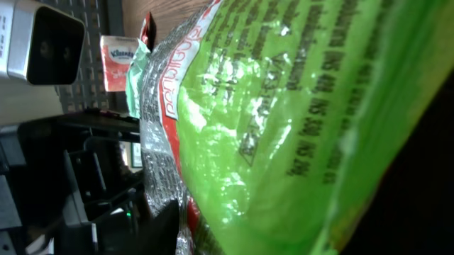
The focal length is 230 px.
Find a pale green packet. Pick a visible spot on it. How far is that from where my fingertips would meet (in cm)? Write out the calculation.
Where the fingertips would meet: pixel (224, 211), depth ≈ 9.5 cm
Pale green packet: pixel (295, 81), depth ≈ 5.2 cm
Ahead = object depth − fingertip depth = 5.2 − 9.5 = -4.3 cm
Right of the fingertips ≈ 1.6 cm
Down from the fingertips ≈ -4.5 cm
Straight-line distance = √(ahead² + right² + down²) = √((-4.3)² + 1.6² + (-4.5)²) = 6.4 cm
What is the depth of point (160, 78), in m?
0.083
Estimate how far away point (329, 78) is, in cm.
4.8
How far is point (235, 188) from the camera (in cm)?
6.2
